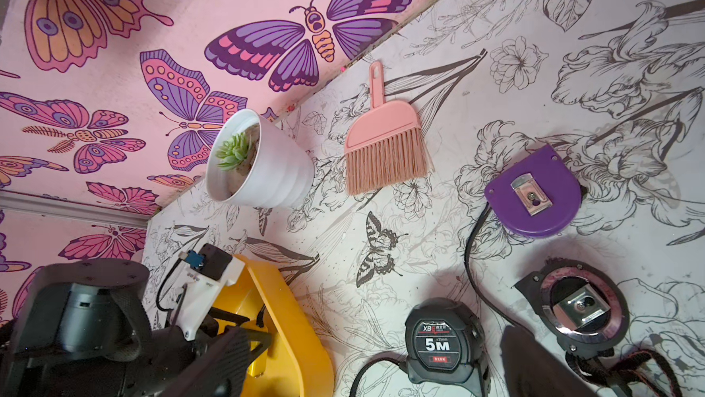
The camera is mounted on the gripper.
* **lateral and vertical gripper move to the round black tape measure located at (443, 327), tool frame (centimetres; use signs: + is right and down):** [5.8, 11.6]
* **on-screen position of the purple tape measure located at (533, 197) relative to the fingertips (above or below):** above
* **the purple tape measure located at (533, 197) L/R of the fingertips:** right
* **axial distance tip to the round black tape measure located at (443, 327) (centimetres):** 9.7
